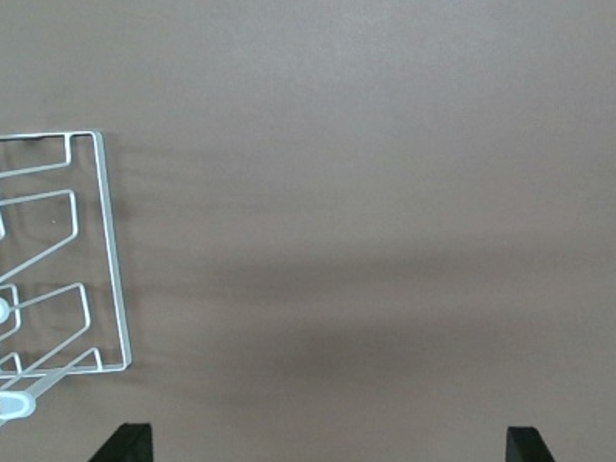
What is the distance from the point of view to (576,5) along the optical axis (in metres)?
0.49

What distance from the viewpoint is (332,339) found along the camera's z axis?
0.58m

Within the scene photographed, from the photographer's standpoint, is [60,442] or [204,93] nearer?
[204,93]

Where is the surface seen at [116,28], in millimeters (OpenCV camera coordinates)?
(-169, -180, 544)

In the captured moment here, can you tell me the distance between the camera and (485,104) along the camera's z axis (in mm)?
518

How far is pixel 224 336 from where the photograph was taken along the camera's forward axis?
23.15 inches

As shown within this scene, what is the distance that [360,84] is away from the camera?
20.79 inches

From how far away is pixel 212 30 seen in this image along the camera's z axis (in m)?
0.54

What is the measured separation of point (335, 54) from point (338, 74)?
18 mm

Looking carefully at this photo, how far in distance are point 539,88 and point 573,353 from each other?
0.825ft

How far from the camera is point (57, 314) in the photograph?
60.2 cm

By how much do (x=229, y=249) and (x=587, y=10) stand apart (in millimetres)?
387

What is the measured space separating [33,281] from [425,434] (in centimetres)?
40.5

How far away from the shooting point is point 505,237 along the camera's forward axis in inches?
21.20

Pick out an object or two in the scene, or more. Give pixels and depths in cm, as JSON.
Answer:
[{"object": "rack", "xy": [27, 295], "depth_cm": 60.2}]

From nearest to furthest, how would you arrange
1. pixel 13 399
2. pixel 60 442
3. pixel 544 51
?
1. pixel 13 399
2. pixel 544 51
3. pixel 60 442

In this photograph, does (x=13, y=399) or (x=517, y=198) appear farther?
(x=517, y=198)

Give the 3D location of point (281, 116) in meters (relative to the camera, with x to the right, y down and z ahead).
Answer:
(-0.023, -0.103, 0.542)
